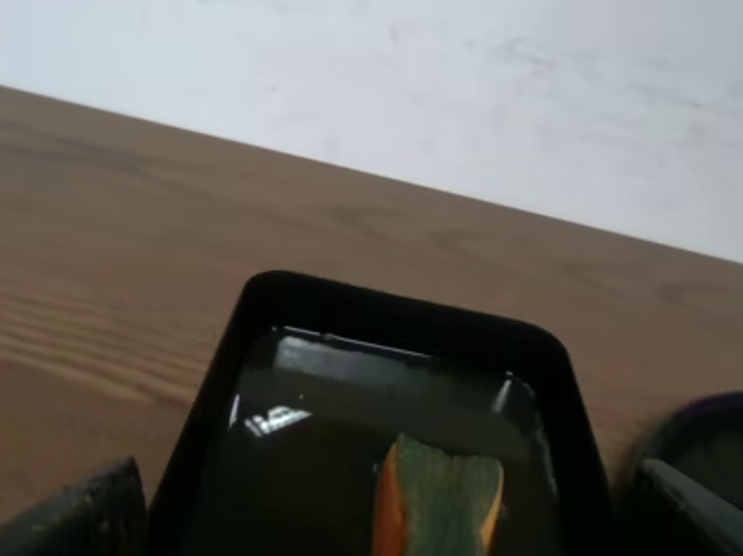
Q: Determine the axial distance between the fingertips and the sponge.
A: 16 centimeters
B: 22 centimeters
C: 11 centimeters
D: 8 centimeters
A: C
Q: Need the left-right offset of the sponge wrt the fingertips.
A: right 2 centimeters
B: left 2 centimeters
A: A
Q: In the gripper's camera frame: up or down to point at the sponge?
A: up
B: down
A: B
